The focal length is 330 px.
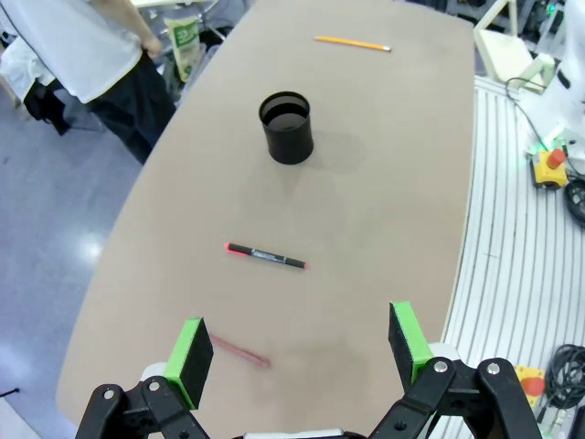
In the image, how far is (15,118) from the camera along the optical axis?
7.445 ft

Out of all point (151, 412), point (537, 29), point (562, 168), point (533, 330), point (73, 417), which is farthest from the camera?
point (537, 29)

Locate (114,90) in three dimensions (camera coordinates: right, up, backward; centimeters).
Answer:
(-60.2, 46.2, -93.9)

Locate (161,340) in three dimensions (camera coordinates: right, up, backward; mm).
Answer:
(-216, -186, -493)

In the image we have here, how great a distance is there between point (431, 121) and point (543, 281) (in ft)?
1.404

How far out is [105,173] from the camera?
184.4cm

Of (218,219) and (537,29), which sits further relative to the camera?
(537,29)

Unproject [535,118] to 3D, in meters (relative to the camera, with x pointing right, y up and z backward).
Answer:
(0.633, 0.285, -0.671)

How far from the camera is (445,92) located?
0.605m

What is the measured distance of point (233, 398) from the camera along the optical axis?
45.1 cm

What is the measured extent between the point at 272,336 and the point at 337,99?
45.7cm

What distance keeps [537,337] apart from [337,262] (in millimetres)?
481

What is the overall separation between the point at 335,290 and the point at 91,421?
0.440 m

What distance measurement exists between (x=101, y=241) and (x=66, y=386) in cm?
139.9

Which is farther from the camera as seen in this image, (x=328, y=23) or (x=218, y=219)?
(x=328, y=23)

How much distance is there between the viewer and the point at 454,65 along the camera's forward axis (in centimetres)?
63.1

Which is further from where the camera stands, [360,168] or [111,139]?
[111,139]

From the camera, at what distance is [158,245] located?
0.552 meters

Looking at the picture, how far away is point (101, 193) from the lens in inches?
70.74

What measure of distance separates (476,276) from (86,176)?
7.160ft

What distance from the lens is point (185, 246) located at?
21.48 inches

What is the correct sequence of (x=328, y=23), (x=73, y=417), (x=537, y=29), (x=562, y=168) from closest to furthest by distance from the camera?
(x=73, y=417) → (x=562, y=168) → (x=328, y=23) → (x=537, y=29)

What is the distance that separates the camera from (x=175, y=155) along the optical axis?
0.616 meters
